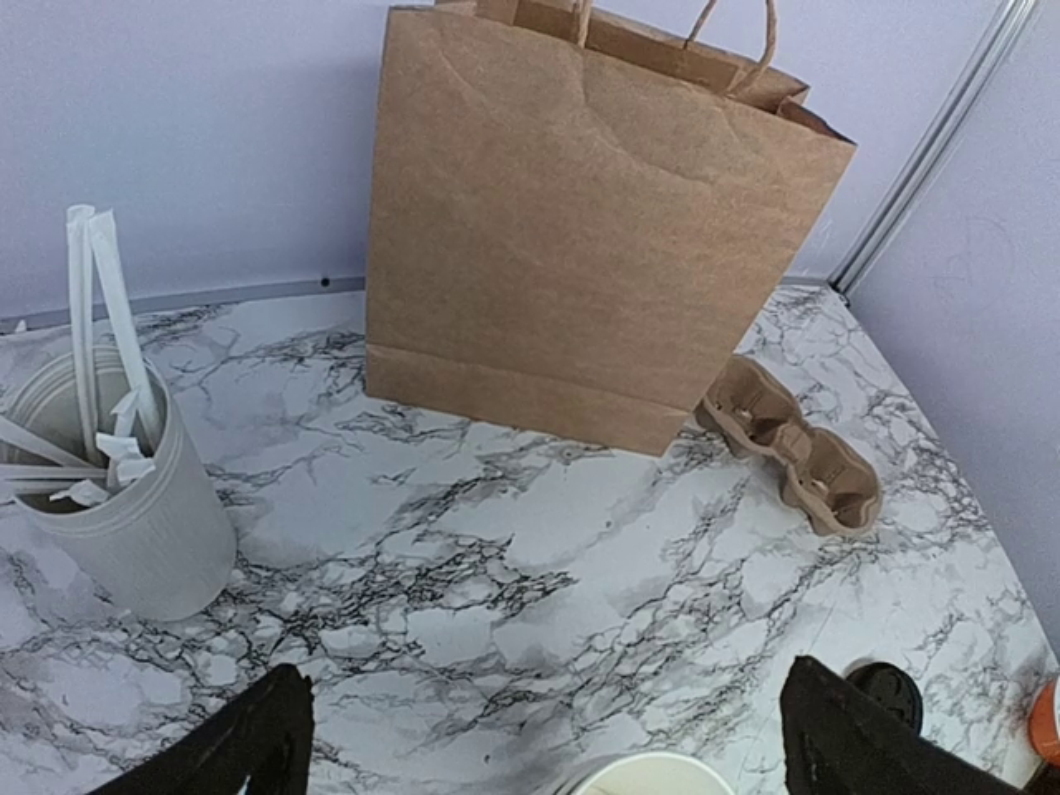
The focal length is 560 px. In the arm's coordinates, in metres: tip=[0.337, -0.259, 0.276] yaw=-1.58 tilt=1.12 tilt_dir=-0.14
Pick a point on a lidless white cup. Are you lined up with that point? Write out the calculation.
Lidless white cup: pixel (653, 770)
Spot straight below the gripper: (438, 757)
Offset right in the picture ≈ 0.085 m
Offset up in the picture ≈ -0.012 m
Picture right, in the arm's axes = (cos(yaw), sin(yaw)) = (cos(-1.58), sin(-1.58)) = (-0.009, -1.000)
Picture up, in the arm's axes = (-sin(yaw), cos(yaw)) = (1.000, -0.009)
Move = offset right × picture right + offset up × picture up = 0.085 × (-0.009, -1.000) + (-0.012) × (1.000, -0.009) = (-0.013, -0.085) m
Goal = tip + move = (0.337, -0.259) + (-0.013, -0.085) = (0.324, -0.344) m
Distance to move = √((-0.013)² + (-0.085)²) = 0.086 m
Lined up (within 0.02 m)? 0.086 ≥ 0.02, so no
